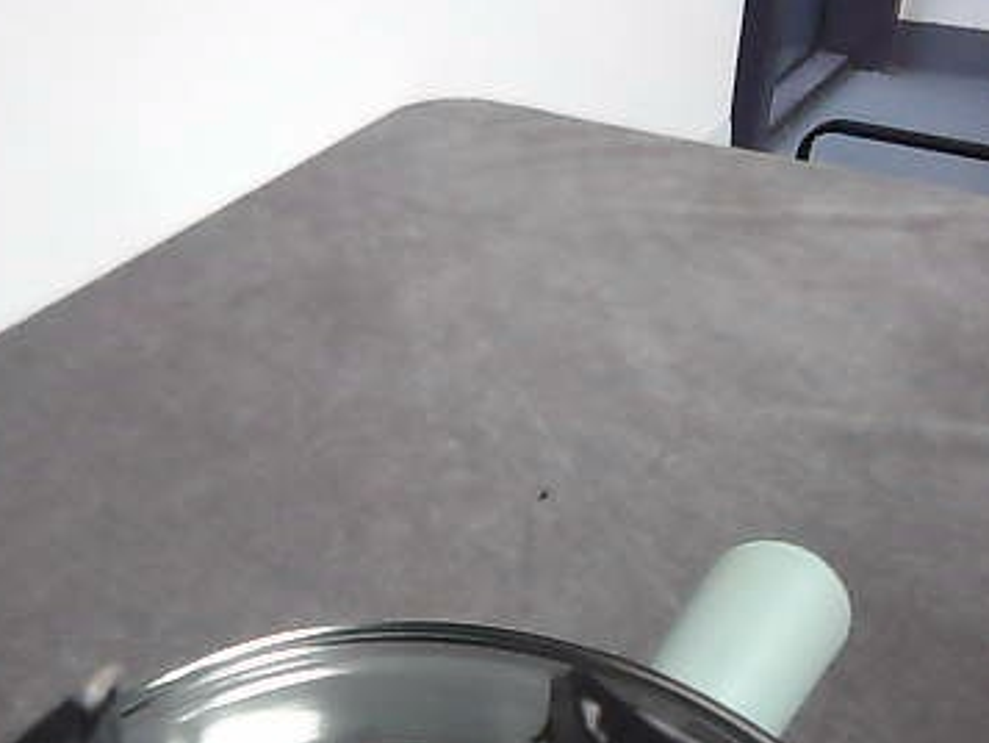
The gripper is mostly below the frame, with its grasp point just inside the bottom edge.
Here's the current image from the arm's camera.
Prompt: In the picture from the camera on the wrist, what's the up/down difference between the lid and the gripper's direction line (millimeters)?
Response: The lid is 65 millimeters down.

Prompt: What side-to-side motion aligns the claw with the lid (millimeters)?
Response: That's 20 millimeters left.

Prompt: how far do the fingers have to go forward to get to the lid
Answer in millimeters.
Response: 91 millimeters forward.

